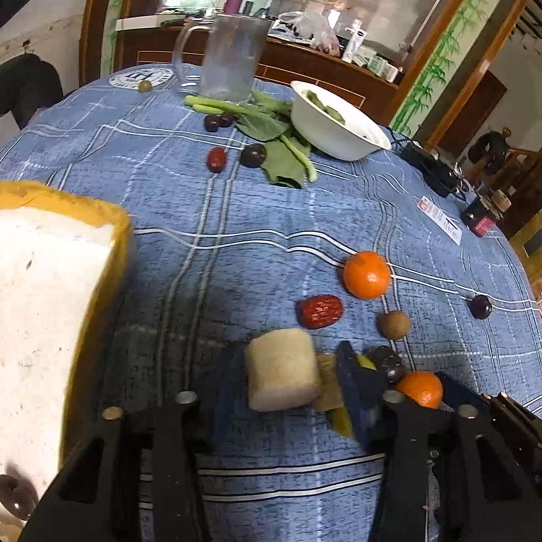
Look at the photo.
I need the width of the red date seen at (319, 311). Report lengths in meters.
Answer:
About 0.019 m.
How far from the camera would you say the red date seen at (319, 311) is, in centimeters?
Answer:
Depth: 15.1 cm.
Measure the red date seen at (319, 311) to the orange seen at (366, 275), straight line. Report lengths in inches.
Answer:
1.8 in
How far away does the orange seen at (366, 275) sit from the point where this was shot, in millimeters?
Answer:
I'd estimate 170 mm.
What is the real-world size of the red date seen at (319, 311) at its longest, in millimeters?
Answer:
I'd put the red date seen at (319, 311) at 29 mm.
